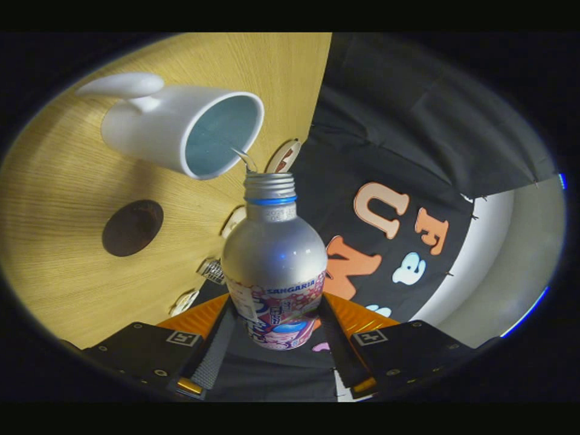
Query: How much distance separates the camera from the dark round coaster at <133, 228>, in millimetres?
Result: 236
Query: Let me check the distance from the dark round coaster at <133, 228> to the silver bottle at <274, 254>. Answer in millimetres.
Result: 277
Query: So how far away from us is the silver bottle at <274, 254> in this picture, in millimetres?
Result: 80
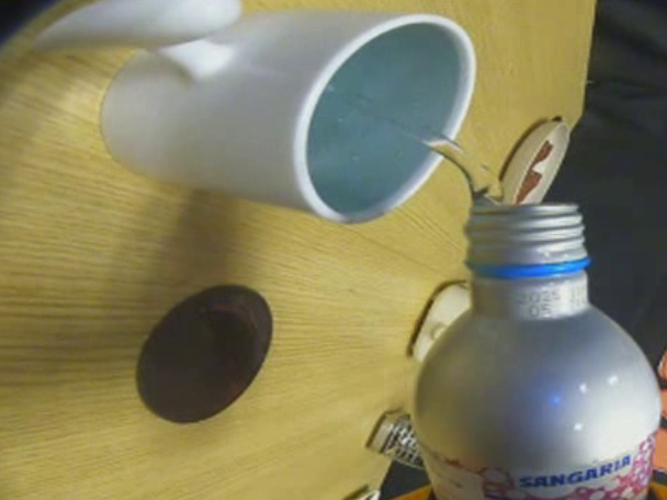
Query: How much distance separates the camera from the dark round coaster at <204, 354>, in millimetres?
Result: 301
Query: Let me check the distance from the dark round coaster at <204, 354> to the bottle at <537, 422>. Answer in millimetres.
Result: 269
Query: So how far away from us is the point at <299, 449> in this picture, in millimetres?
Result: 484
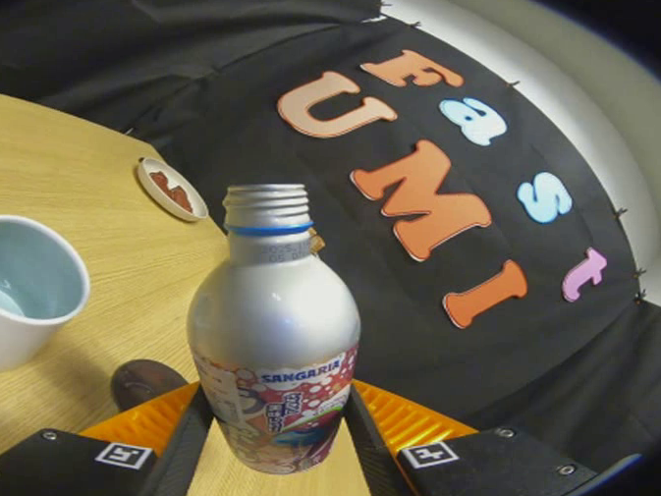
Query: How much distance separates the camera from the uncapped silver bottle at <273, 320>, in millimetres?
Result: 78
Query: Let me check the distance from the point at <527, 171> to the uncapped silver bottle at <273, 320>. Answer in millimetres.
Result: 1058
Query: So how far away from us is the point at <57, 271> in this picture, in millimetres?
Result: 138
